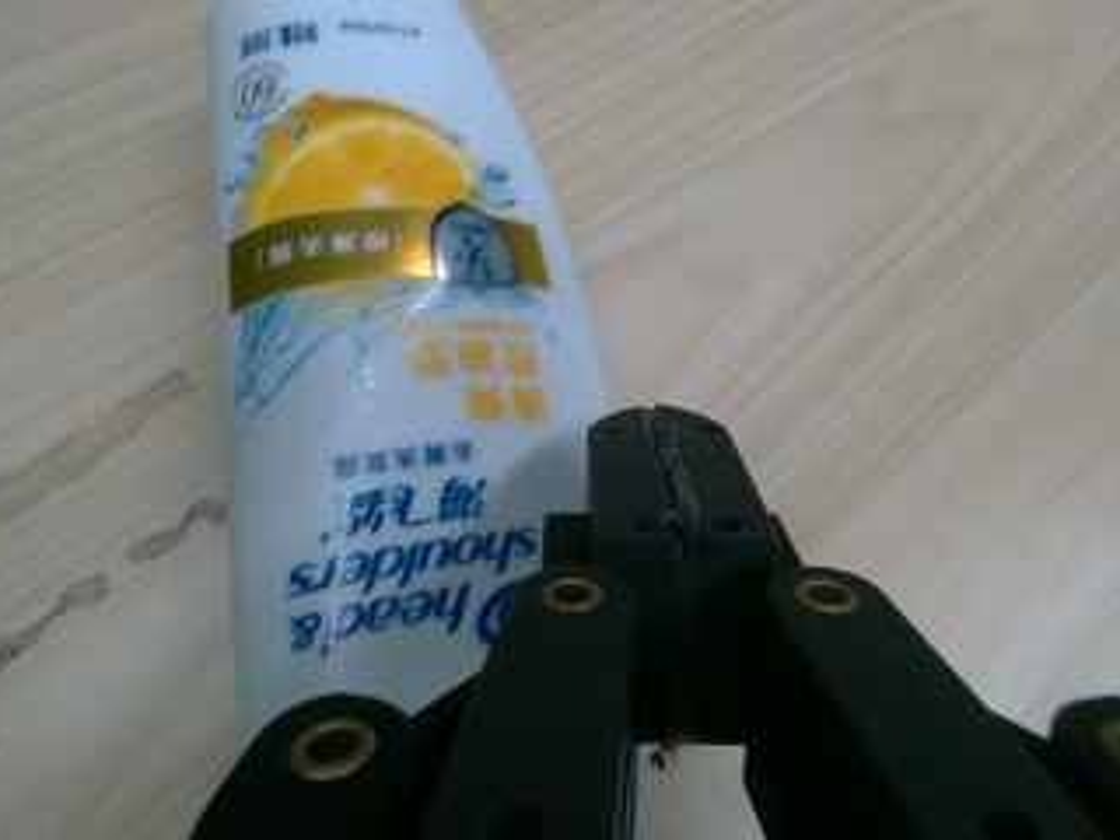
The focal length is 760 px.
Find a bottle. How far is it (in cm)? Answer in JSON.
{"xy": [418, 379], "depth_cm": 11.7}
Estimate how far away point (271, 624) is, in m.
0.111
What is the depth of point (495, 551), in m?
0.102
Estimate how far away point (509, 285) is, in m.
0.126
